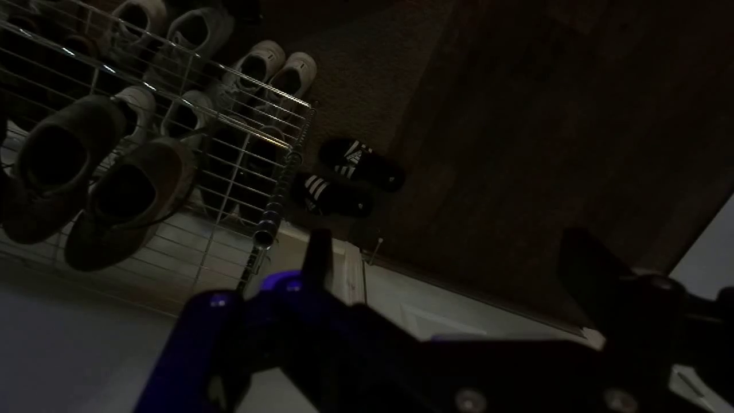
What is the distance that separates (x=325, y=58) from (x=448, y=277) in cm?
80.9

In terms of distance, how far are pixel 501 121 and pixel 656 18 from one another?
455mm

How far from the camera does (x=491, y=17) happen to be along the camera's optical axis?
1.067 metres

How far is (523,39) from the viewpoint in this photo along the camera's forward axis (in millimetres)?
1093

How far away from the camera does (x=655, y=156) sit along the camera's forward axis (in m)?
1.257

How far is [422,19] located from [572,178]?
0.656 meters

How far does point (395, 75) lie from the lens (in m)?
1.113

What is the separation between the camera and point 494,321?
4.565ft

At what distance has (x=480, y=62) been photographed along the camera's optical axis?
1.113m

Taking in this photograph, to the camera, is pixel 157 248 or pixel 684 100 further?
pixel 684 100

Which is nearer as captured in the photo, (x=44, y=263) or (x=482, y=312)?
(x=44, y=263)

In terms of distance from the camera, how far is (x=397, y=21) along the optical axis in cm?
105.6

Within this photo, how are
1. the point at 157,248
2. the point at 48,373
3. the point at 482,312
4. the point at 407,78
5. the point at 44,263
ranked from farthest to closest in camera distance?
the point at 482,312, the point at 407,78, the point at 157,248, the point at 44,263, the point at 48,373

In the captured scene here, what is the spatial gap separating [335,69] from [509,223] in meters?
0.724

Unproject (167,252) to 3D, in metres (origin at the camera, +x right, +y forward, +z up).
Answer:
(-0.452, 0.941, -0.099)

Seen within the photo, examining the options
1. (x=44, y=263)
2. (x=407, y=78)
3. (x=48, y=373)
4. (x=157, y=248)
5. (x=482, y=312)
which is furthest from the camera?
(x=482, y=312)

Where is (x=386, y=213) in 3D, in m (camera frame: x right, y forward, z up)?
(0.055, 1.308, -0.017)

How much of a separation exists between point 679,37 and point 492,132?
528 mm

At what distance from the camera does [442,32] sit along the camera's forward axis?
107.4cm

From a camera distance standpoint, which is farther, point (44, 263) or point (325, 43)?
point (325, 43)

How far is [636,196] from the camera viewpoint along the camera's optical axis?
1317mm

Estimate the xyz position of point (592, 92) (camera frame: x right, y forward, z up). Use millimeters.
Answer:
(616, 1164, 320)

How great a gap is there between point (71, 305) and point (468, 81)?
102.5 cm
